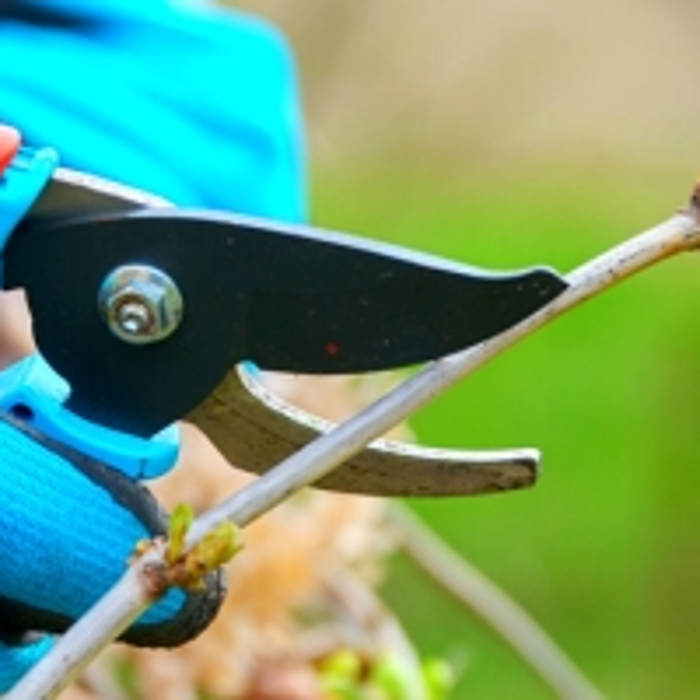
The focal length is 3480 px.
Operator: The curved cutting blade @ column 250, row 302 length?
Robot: around 3.3 inches
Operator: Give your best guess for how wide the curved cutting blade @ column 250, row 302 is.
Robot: Something like 0.9 inches.
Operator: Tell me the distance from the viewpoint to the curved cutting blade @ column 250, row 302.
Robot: Looks like 21.9 inches.
